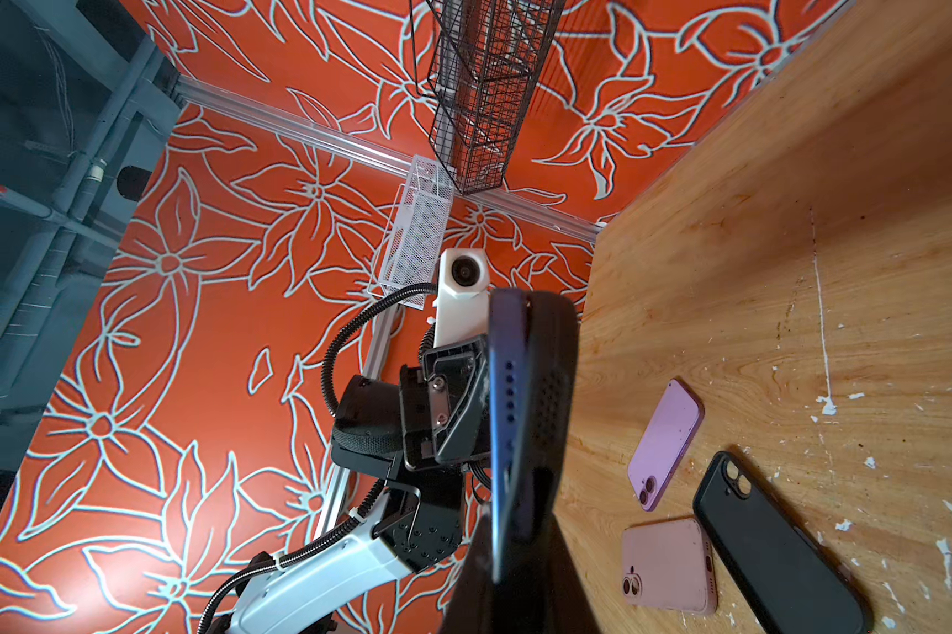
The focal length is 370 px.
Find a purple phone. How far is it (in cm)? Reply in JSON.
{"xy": [679, 414], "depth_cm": 43.8}
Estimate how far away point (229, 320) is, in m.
0.74
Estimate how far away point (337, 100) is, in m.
0.72
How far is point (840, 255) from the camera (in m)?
0.30
